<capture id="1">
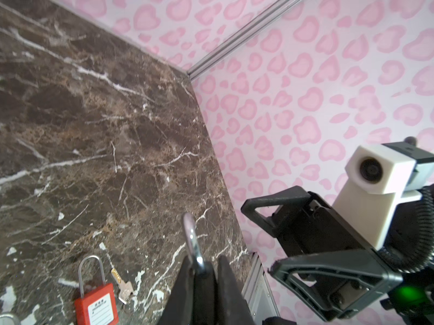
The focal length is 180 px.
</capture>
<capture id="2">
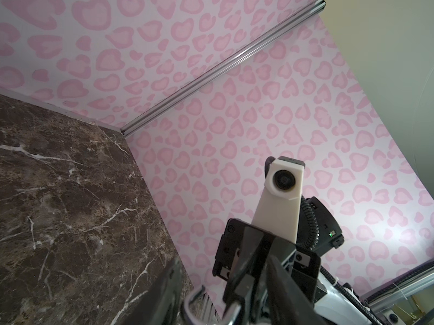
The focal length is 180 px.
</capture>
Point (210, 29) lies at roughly 574 mm from the camera.
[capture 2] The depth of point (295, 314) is 60 mm.
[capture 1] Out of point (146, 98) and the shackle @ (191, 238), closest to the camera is the shackle @ (191, 238).
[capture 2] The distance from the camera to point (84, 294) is 341 mm.
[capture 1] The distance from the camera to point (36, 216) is 201 mm.
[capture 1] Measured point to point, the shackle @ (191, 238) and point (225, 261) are 23 mm apart.
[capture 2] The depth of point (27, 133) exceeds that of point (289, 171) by 210 mm.
